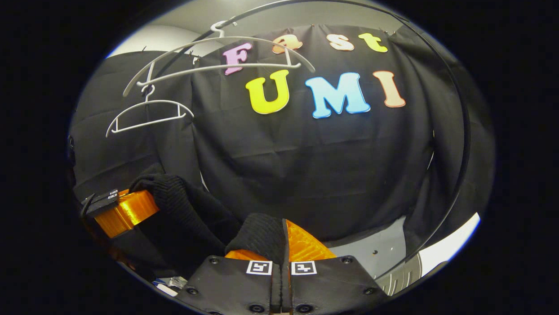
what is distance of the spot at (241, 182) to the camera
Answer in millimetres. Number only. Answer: 927
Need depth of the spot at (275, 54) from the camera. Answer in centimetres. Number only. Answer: 77.3
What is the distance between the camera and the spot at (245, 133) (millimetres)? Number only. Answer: 890
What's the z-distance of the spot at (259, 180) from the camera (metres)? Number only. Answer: 0.883
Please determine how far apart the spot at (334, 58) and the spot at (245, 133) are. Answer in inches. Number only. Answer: 32.4
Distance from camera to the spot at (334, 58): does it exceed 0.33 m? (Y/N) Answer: Y
